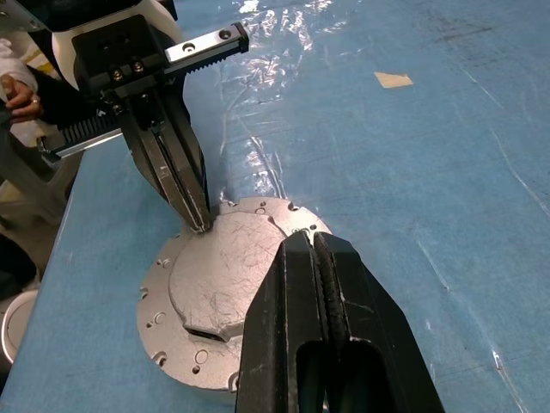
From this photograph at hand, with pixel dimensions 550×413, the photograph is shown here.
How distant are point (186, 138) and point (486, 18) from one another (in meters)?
0.336

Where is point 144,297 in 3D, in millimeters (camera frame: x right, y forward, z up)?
(-56, 153, -39)

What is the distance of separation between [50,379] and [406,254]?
0.676ft

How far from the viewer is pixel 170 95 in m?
0.169

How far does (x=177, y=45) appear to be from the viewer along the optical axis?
6.38 inches

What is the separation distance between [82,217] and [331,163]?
19.2cm

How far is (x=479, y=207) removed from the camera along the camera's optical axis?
202mm

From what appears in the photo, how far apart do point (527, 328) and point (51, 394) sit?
0.238 metres

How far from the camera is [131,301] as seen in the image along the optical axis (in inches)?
8.06

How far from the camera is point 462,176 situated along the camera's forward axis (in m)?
0.218

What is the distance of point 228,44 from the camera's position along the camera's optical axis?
164 mm

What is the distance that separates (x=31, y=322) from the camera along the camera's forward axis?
0.683ft

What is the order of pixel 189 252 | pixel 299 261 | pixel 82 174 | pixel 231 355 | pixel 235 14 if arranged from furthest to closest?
1. pixel 235 14
2. pixel 82 174
3. pixel 189 252
4. pixel 231 355
5. pixel 299 261

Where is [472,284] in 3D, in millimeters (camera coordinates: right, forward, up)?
(104, 175, -38)

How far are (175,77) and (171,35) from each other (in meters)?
0.025

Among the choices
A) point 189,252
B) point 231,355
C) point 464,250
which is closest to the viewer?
point 231,355

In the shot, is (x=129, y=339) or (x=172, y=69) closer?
(x=172, y=69)

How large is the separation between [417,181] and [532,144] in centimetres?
8.2

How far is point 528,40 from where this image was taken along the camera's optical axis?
0.297 m

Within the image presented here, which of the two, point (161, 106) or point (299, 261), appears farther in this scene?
point (161, 106)

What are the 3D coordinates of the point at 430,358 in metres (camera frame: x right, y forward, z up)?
(0.072, 0.154, -0.066)

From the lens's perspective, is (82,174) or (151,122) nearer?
(151,122)

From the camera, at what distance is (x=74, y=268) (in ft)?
0.751
